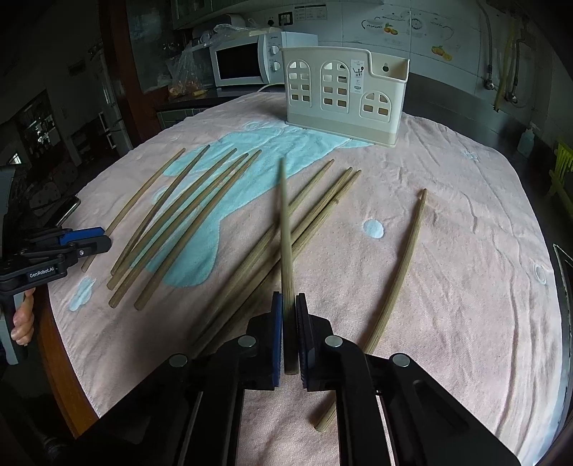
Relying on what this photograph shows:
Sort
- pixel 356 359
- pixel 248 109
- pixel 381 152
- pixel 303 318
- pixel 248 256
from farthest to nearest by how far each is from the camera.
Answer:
pixel 248 109 → pixel 381 152 → pixel 248 256 → pixel 303 318 → pixel 356 359

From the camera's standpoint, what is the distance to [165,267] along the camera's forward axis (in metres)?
0.16

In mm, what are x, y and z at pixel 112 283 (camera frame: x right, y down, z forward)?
(-159, 36, 155)

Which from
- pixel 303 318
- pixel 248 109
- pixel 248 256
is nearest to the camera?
pixel 303 318

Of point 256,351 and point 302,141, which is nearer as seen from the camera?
point 256,351

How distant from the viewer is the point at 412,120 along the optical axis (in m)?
0.38

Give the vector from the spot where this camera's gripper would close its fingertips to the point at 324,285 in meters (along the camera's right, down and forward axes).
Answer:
(0.025, -0.008, 0.017)

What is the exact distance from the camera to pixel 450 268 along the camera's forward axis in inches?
5.64

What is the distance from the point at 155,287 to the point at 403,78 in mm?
389

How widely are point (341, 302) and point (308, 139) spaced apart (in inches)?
9.67

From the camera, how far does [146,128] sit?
3.225 ft

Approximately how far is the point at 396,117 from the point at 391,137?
0.110 feet

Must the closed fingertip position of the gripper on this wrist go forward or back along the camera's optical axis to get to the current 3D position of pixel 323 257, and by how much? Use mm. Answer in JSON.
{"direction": "forward", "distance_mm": 32}

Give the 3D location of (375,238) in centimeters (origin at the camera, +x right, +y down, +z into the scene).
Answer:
(7.3, -0.4, 17.0)

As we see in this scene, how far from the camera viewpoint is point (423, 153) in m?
0.27

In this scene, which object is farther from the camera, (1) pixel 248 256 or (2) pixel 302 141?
(2) pixel 302 141

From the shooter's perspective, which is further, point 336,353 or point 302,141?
point 302,141

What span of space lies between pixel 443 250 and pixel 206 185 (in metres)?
0.26

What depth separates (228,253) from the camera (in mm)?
171

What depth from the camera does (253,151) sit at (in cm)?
28.2

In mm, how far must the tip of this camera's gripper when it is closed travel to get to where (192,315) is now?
68

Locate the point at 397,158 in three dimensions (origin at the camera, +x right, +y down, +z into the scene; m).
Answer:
(0.152, -0.115, 0.255)

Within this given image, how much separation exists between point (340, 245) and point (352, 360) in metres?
0.11

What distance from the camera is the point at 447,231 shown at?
0.548 ft

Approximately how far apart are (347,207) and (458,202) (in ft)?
0.47

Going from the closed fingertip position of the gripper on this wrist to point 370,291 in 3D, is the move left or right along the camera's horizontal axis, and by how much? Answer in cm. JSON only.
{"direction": "right", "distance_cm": 5.7}

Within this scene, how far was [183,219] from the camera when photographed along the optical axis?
0.660 feet
